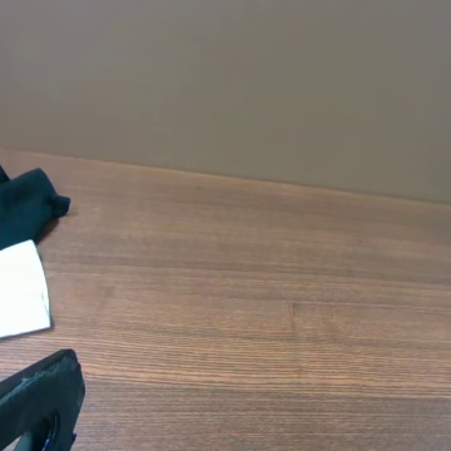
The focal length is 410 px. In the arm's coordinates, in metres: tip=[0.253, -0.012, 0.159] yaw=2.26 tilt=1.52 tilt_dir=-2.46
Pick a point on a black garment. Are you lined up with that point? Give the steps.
Black garment: pixel (21, 204)
Spot straight below the gripper: below the picture
Gap right in the picture ≈ -0.246 m
Gap up in the picture ≈ 0.307 m
Picture right, in the arm's axes = (cos(yaw), sin(yaw)) = (cos(2.26), sin(2.26)) = (-0.636, 0.772)
Picture up, in the arm's axes = (-sin(yaw), cos(yaw)) = (-0.772, -0.636)
Move = gap right × picture right + gap up × picture up = -0.246 × (-0.636, 0.772) + 0.307 × (-0.772, -0.636) = (-0.081, -0.385) m
Target = tip + move = (0.253, -0.012) + (-0.081, -0.385) = (0.172, -0.397) m
Distance to move = √((-0.081)² + (-0.385)²) = 0.393 m
Lined up (within 0.02 m)? 0.393 ≥ 0.02, so no
